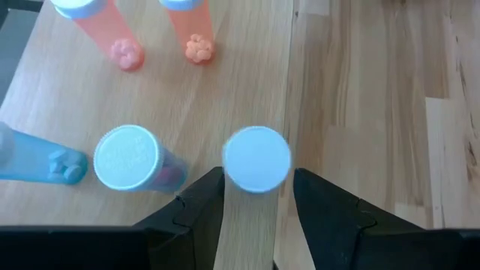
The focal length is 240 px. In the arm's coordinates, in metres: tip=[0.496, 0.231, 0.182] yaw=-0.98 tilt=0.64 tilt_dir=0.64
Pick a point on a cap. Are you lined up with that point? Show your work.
Cap: at (257, 158)
Spot straight below the gripper: (264, 179)
Offset right in the picture: about -0.003 m
Offset up in the picture: about 0.007 m
Picture right, in the arm's axes = (cos(yaw), sin(yaw)) = (cos(-0.98), sin(-0.98)) = (0.557, -0.830)
Picture up, in the arm's axes = (-sin(yaw), cos(yaw)) = (0.830, 0.557)
Move = offset right * picture right + offset up * picture up = -0.003 * (0.557, -0.830) + 0.007 * (0.830, 0.557) = (0.004, 0.006) m
Goal = tip + move = (0.496, 0.231) + (0.004, 0.006) = (0.500, 0.237) m
Length of the move = sqrt(0.004^2 + 0.006^2) = 0.007 m
Lined up (within 0.02 m)? 0.007 < 0.02, so yes
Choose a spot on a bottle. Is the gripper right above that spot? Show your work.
Bottle: at (95, 15)
Spot straight below the gripper: (264, 179)
Offset right in the picture: about -0.084 m
Offset up in the picture: about 0.081 m
Picture right, in the arm's axes = (cos(yaw), sin(yaw)) = (cos(-0.98), sin(-0.98)) = (0.557, -0.830)
Picture up, in the arm's axes = (-sin(yaw), cos(yaw)) = (0.830, 0.557)
Move = offset right * picture right + offset up * picture up = -0.084 * (0.557, -0.830) + 0.081 * (0.830, 0.557) = (0.020, 0.115) m
Goal = tip + move = (0.496, 0.231) + (0.020, 0.115) = (0.516, 0.346) m
Length of the move = sqrt(0.020^2 + 0.115^2) = 0.117 m
Lined up (within 0.02 m)? 0.117 >= 0.02, so no
